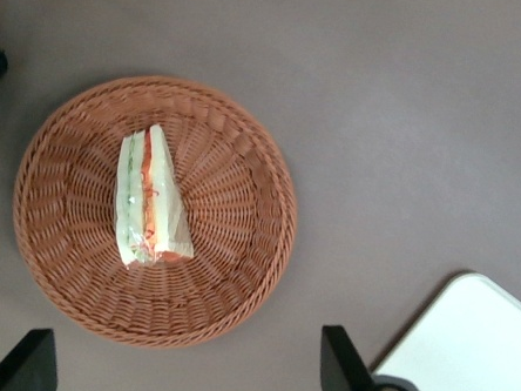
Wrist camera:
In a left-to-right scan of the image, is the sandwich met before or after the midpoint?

before

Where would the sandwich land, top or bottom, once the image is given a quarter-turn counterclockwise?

bottom

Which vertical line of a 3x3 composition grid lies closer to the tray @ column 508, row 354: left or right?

right

